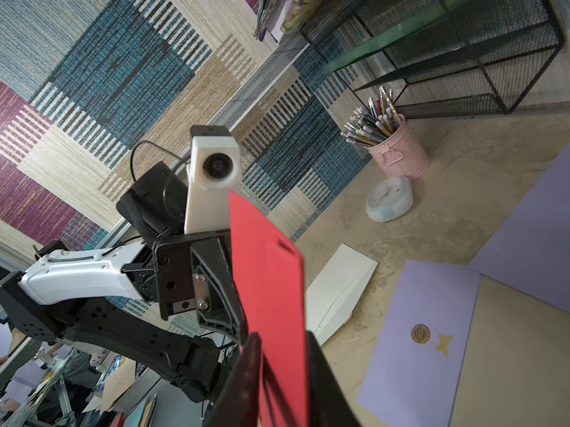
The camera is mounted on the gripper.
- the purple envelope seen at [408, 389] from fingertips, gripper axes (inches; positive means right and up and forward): +6.3, -9.2, +4.6
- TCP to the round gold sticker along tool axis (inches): 6.6
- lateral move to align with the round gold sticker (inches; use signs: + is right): +7.6
